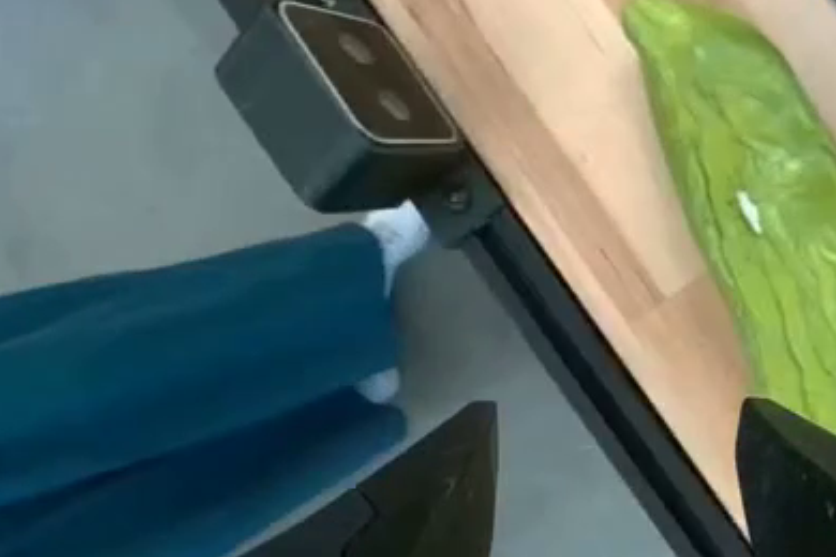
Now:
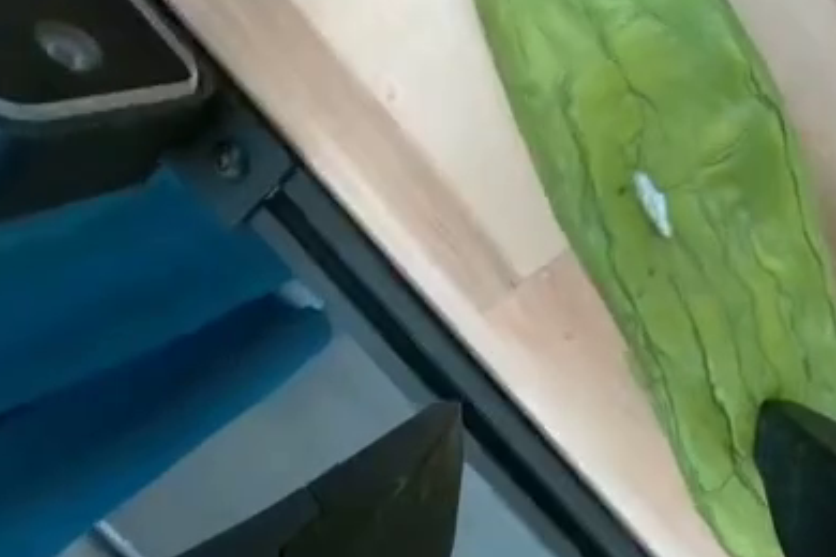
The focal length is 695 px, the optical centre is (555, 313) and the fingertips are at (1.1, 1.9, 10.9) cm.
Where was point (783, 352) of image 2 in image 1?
out of view
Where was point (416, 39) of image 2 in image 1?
[605, 121]
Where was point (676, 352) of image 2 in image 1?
[764, 318]
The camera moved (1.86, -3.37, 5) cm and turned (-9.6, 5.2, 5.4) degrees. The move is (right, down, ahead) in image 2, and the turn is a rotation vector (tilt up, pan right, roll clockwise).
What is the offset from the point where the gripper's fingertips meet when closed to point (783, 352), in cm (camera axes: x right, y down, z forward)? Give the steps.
In image 1: out of view, so can't triangulate
Estimated depth ≈ 11.6 cm
Right of the camera = (x − centre x) × depth ÷ focal length = (783 − 555) × 11.6 ÷ 695 = 3.8 cm
Down from the camera = (y − centre y) × depth ÷ focal length = (352 − 313) × 11.6 ÷ 695 = 0.7 cm
Offset = (right, down, depth) − fingertips = (3.8, 0.7, 11.6) − (1.1, 1.9, 10.9) = (2.7, -1.2, 0.7) cm
Would closing now pinch that exact spot? maybe
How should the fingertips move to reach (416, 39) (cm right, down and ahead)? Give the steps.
In image 1: (605, 121)
Lens distortion: small
Corrected for the turn = (605, 121) rotated by (9.6, -5.2, -5.4) degrees = (518, -12)
Shift in x = 518 − 416 = 102 px
Pixels from centre = 518 − 555 = -37 px
Depth = (focal length × move right − pixels from centre × move ahead) ÷ shift = (695 × 1.86 − (-37) × 5) ÷ 102 = (1292.7 − (-185)) ÷ 102 = 1477.7 ÷ 102 = 14.5 cm
Right of the camera = (x − centre x) × depth ÷ focal length = (416 − 555) × 14.5 ÷ 695 = -2.9 cm
Down from the camera = (y − centre y) × depth ÷ focal length = (39 − 313) × 14.5 ÷ 695 = -5.7 cm
Offset = (right, down, depth) − fingertips = (-2.9, -5.7, 14.5) − (1.1, 1.9, 10.9) = (-4.0, -7.6, 3.6) cm
Would closing now pinch that exact spot? no
